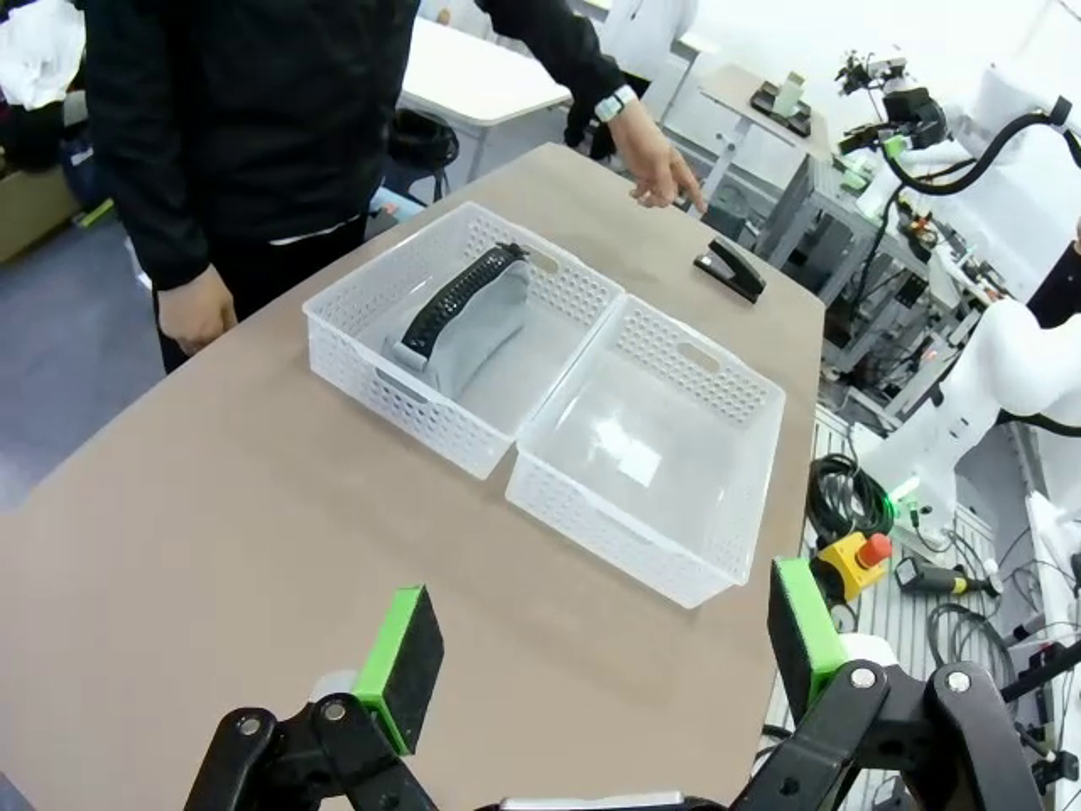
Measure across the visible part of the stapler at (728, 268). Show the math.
True size ≈ 10.7 cm
Endpoints: (708, 252), (759, 294)
Size in the image = √((759 - 708)² + (294 - 252)²) = 66 px
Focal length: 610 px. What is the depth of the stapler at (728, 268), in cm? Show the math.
Depth = focal length · true size / size in the image = 610 · 10.7 / 66 = 98.9 cm
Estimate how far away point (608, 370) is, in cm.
68.3
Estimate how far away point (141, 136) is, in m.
0.42
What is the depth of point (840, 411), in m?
2.44
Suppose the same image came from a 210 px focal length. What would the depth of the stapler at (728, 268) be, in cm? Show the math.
Depth = focal length · true size / size in the image = 210 · 10.7 / 66 = 34.0 cm
